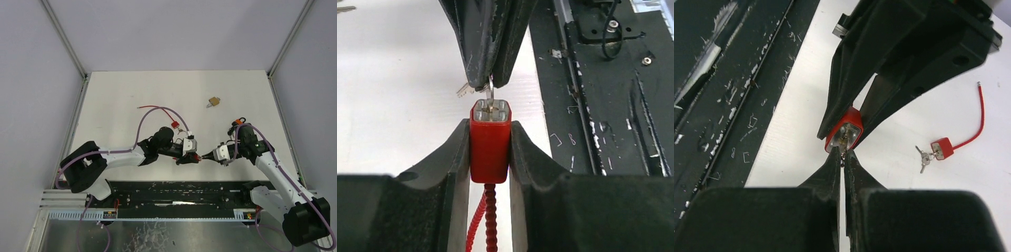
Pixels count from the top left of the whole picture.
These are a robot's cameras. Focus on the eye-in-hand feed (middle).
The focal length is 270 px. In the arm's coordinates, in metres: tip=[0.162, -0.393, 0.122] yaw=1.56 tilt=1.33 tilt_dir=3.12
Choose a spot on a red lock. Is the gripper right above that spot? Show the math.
Red lock: pixel (491, 142)
Spot straight below the gripper: (490, 124)
Gap right in the picture ≈ 0.000 m
Gap up in the picture ≈ -0.017 m
Picture right, in the arm's axes = (cos(yaw), sin(yaw)) = (cos(1.56), sin(1.56)) = (0.011, 1.000)
Picture up, in the arm's axes = (-sin(yaw), cos(yaw)) = (-1.000, 0.011)
Move = gap right · picture right + gap up · picture up = 0.000 · (0.011, 1.000) + (-0.017) · (-1.000, 0.011) = (0.017, 0.000) m
Goal = tip + move = (0.162, -0.393) + (0.017, 0.000) = (0.179, -0.393) m
Distance to move = √(0.017² + 0.000²) = 0.017 m
Lined up (within 0.02 m)? 0.017 < 0.02, so yes
